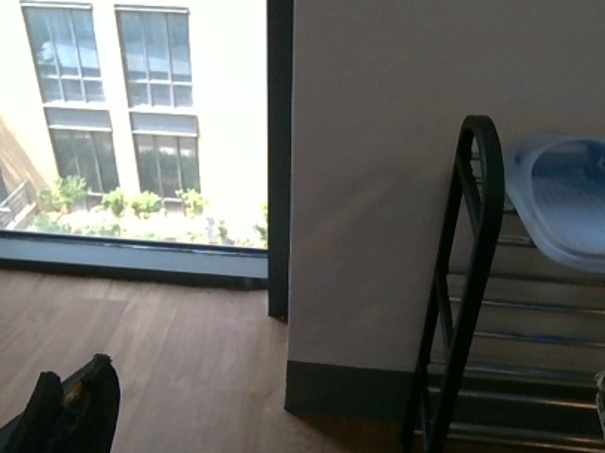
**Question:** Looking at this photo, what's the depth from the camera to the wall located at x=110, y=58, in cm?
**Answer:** 106.1 cm.

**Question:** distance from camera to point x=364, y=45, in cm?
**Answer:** 56.5 cm.

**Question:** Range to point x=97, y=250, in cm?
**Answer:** 128.4 cm.

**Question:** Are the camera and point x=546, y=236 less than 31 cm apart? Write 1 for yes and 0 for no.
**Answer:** 0

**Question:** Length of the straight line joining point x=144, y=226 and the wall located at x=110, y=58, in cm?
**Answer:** 35.3 cm.

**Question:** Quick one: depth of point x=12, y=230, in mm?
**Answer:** 1294 mm.

